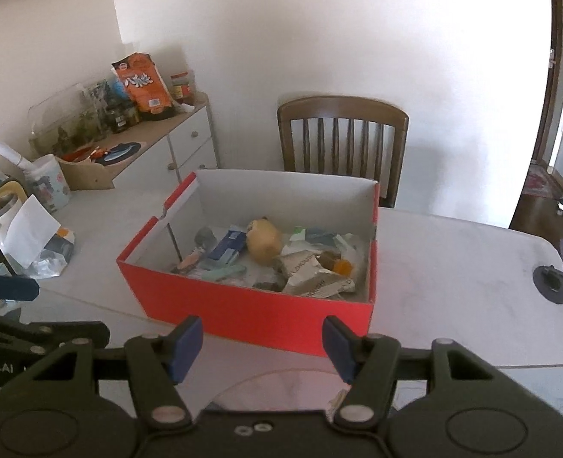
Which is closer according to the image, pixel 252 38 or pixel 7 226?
pixel 7 226

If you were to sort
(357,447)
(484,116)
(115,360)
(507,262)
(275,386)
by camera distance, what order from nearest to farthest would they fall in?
1. (357,447)
2. (115,360)
3. (275,386)
4. (507,262)
5. (484,116)

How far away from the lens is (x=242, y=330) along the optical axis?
338 mm

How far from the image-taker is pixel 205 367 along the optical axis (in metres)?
0.334

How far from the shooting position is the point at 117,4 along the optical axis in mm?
926

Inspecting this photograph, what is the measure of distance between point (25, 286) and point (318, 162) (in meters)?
1.101

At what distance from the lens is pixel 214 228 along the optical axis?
53.3 centimetres

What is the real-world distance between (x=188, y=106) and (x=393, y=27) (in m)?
0.751

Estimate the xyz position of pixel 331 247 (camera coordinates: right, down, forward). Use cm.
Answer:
(6.3, 2.2, 39.8)

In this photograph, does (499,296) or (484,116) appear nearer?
(499,296)

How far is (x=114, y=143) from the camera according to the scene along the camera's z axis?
2.953 feet

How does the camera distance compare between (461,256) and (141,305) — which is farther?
(461,256)

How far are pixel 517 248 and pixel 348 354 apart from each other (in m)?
0.523

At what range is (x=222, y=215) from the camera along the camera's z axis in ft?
1.693

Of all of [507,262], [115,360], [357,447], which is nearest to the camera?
[357,447]

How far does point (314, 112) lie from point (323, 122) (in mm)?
63

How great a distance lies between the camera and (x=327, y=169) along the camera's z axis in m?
1.200

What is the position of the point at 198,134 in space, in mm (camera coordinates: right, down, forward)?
(-300, -349, 1107)

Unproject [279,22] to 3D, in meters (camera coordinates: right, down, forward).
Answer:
(0.002, -0.701, 0.917)

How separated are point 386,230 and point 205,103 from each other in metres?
0.908

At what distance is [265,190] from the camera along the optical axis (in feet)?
1.534

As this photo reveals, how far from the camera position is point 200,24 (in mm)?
962

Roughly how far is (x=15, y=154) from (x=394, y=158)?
44.55 inches
